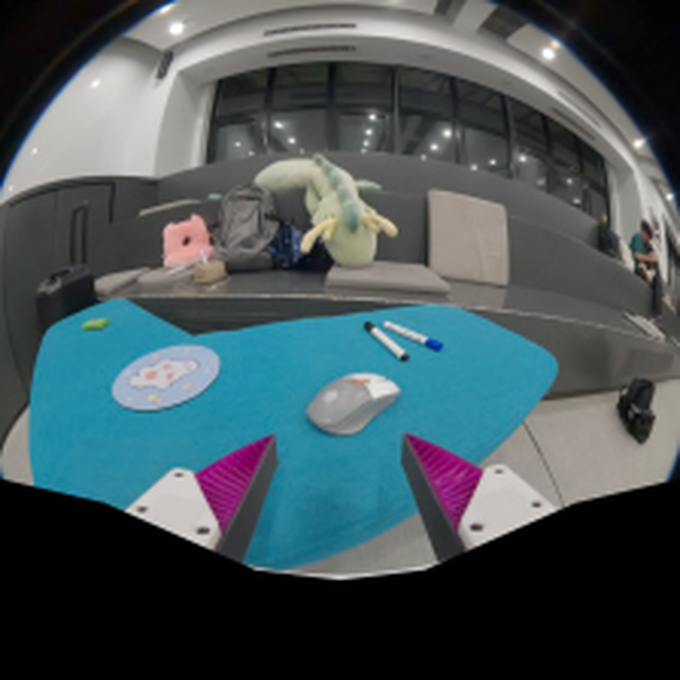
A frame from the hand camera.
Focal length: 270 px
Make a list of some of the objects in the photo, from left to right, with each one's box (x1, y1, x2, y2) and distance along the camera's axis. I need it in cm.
1. round blue mouse pad: [112, 346, 222, 410], 35.7 cm
2. beige cushion: [137, 267, 194, 291], 97.8 cm
3. pink plush toy: [164, 216, 212, 267], 125.0 cm
4. gray backpack: [212, 182, 279, 270], 113.3 cm
5. green dragon plush toy: [255, 155, 398, 267], 95.0 cm
6. dark blue bag: [270, 222, 334, 270], 116.9 cm
7. gray computer mouse: [307, 373, 401, 434], 29.2 cm
8. beige cushion: [325, 261, 449, 294], 100.0 cm
9. black marker: [364, 322, 410, 361], 46.4 cm
10. blue marker: [382, 322, 443, 352], 48.5 cm
11. beige cushion: [428, 191, 510, 285], 116.4 cm

